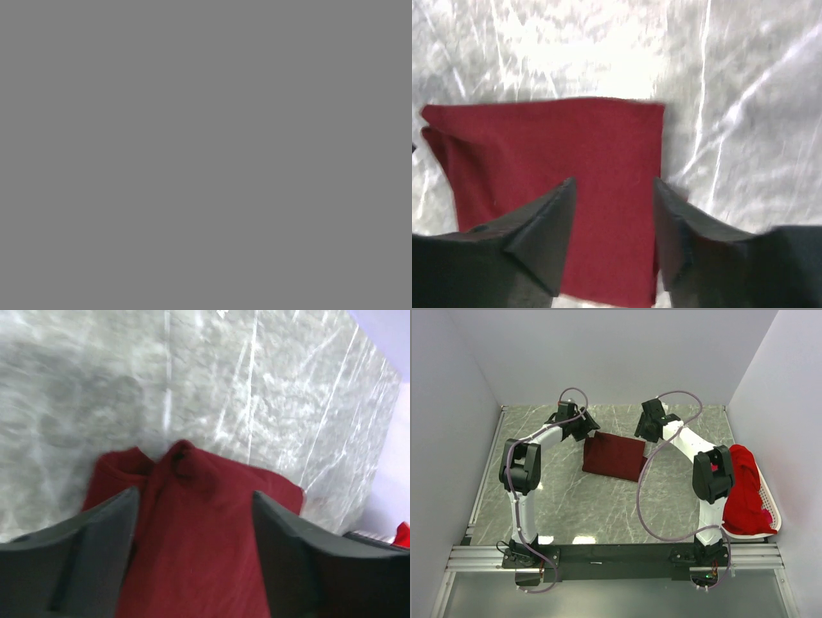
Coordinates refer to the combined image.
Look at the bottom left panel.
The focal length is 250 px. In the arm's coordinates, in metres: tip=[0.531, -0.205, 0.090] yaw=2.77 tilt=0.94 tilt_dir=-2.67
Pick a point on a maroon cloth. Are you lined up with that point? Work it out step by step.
Maroon cloth: at (198, 560)
Where the gripper would land if it went straight down: (151, 477)
Gap right in the image ≈ 0.049 m
Gap up in the image ≈ -0.093 m
Image right, in the arm's axes = (cos(yaw), sin(yaw)) = (cos(2.77), sin(2.77)) = (-0.932, 0.363)
Image up, in the arm's axes = (-sin(yaw), cos(yaw)) = (-0.363, -0.932)
Move = gap right * image right + gap up * image up = 0.049 * (-0.932, 0.363) + (-0.093) * (-0.363, -0.932) = (-0.012, 0.104) m
Goal = tip + move = (0.531, -0.205) + (-0.012, 0.104) = (0.519, -0.101) m
Distance to move = sqrt((-0.012)^2 + 0.104^2) = 0.105 m
Lined up (within 0.02 m)? 0.105 >= 0.02, so no
